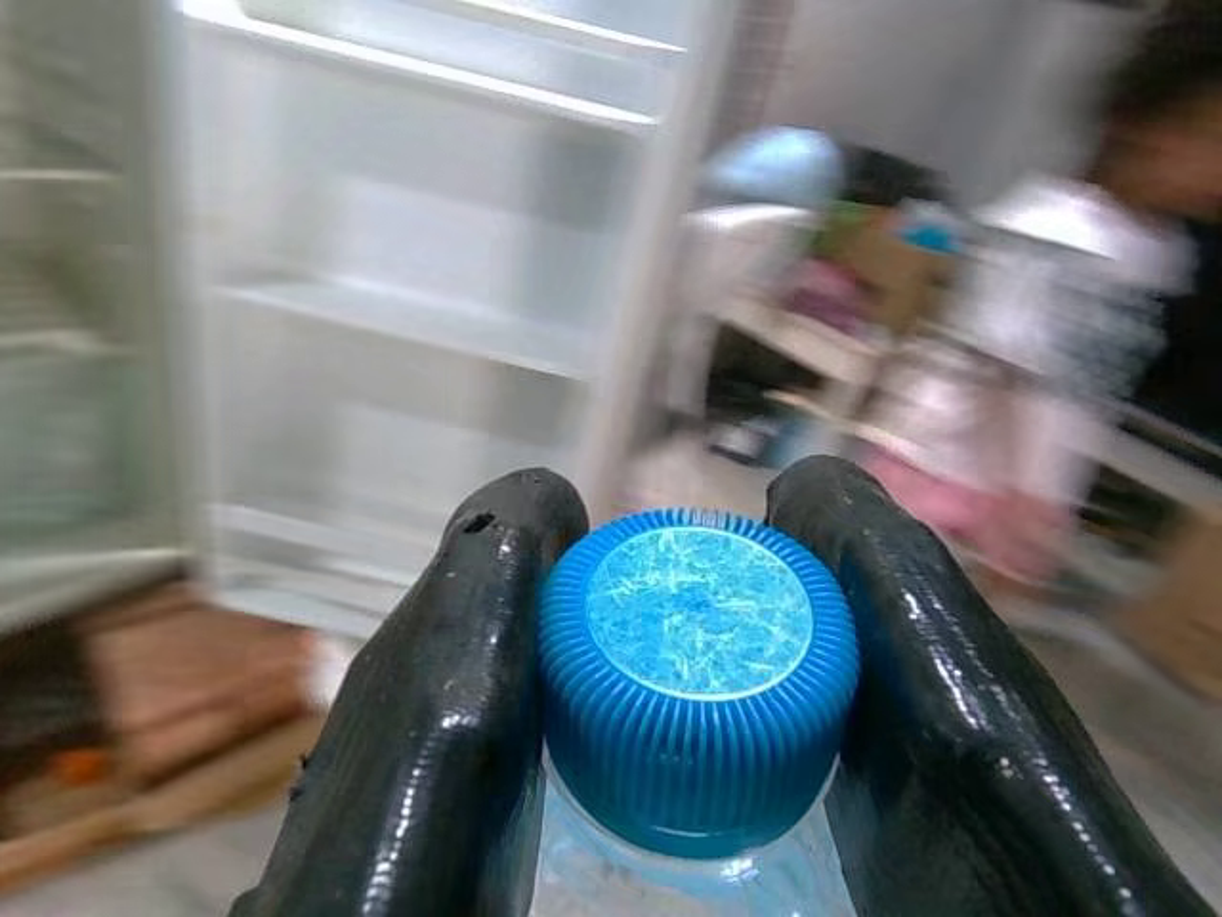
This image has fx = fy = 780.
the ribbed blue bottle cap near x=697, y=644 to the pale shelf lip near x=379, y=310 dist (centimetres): 65.4
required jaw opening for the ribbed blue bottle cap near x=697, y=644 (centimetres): 2.7
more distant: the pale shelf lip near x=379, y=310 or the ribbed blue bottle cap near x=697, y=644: pale shelf lip
